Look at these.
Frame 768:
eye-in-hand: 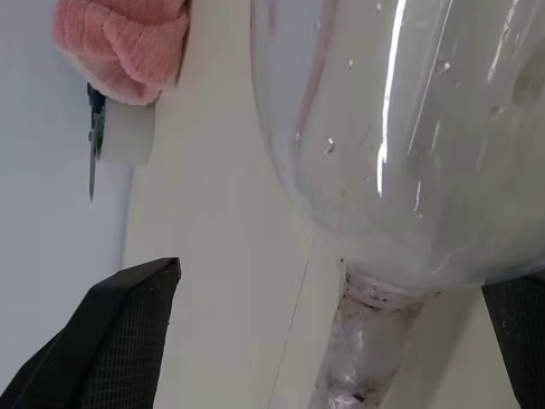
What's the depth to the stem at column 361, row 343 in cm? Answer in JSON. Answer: {"result_cm": 9.6}
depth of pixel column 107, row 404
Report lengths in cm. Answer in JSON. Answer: {"result_cm": 6.2}
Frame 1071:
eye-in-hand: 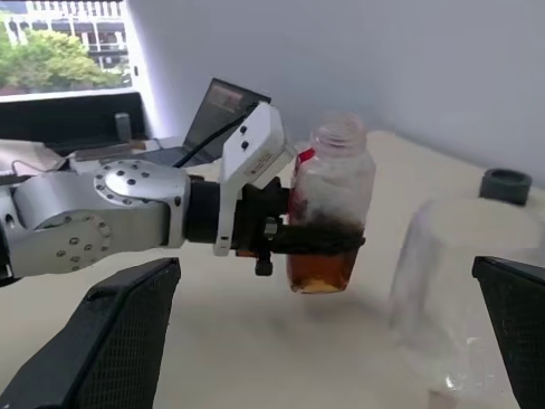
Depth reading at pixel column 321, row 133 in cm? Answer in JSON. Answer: {"result_cm": 32.5}
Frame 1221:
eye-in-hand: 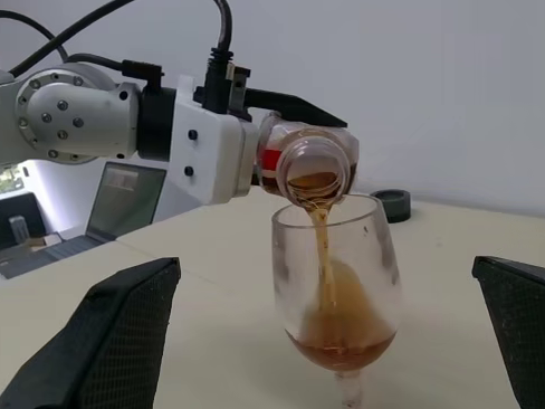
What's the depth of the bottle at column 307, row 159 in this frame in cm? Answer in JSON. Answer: {"result_cm": 23.1}
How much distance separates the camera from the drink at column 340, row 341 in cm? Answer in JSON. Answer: {"result_cm": 23.1}
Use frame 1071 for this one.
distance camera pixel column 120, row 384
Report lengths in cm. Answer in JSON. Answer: {"result_cm": 6.8}
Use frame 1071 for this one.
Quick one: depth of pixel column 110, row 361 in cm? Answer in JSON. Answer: {"result_cm": 6.5}
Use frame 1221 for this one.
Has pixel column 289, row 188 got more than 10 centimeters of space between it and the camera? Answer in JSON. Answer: {"result": true}
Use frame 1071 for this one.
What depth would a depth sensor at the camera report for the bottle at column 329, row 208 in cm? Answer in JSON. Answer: {"result_cm": 33.9}
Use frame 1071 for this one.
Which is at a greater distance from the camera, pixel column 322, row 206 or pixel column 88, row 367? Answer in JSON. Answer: {"result": "pixel column 322, row 206"}
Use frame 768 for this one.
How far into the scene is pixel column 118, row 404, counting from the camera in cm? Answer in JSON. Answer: {"result_cm": 6.5}
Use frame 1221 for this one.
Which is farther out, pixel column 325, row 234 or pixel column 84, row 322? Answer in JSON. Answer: {"result": "pixel column 325, row 234"}
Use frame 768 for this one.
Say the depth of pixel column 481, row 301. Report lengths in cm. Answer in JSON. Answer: {"result_cm": 9.2}
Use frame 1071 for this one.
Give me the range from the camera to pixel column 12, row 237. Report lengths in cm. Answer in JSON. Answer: {"result_cm": 27.4}
